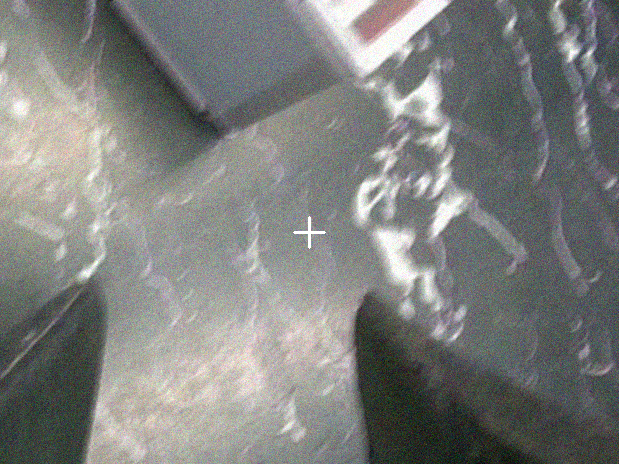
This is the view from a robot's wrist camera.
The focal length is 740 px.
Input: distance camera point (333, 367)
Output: 309 millimetres
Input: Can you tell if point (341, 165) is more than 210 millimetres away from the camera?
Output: yes
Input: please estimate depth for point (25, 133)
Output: 260 millimetres
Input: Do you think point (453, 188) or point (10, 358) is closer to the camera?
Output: point (10, 358)
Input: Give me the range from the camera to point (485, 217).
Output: 343 millimetres
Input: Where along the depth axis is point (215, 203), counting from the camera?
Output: 290 millimetres
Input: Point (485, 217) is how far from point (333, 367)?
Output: 99 millimetres
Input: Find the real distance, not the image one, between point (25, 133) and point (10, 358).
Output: 179 millimetres
